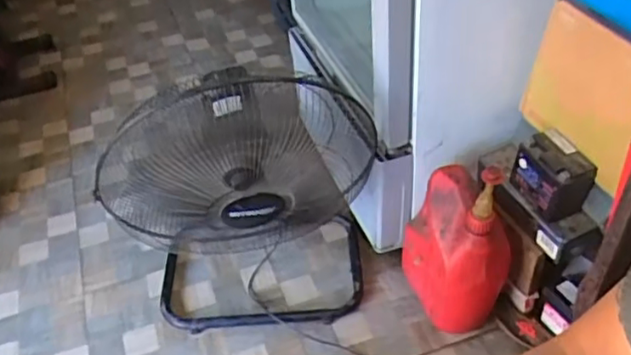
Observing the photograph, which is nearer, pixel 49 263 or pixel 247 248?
pixel 247 248

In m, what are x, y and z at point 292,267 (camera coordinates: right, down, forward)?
(-0.050, 0.200, 1.365)

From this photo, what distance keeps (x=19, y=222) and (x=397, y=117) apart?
98.6 centimetres

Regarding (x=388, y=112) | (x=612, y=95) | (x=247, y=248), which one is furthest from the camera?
(x=247, y=248)

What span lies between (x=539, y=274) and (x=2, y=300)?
3.680ft

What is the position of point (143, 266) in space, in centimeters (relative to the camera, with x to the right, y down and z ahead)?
(-38.4, 19.8, 138.3)

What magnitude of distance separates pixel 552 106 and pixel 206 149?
0.571 metres

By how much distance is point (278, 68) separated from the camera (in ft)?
6.274

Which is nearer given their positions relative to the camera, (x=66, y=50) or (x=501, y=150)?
(x=501, y=150)

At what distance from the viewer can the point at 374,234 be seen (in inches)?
51.39

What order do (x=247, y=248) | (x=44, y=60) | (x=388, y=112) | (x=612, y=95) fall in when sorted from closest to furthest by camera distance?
(x=612, y=95), (x=388, y=112), (x=247, y=248), (x=44, y=60)

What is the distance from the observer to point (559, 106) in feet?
3.323

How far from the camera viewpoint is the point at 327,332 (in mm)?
1227

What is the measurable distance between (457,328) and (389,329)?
0.138 meters

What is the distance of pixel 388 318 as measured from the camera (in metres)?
1.262

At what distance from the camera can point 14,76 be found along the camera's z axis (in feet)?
5.871

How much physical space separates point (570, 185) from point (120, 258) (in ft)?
3.189

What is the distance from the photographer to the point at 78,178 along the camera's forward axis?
63.62 inches

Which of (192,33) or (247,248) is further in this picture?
(192,33)

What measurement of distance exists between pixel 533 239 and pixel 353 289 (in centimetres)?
39.8

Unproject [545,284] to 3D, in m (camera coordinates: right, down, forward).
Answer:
(0.433, 0.203, 1.166)

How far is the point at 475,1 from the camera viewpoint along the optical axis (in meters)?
1.047

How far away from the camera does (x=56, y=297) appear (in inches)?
53.12
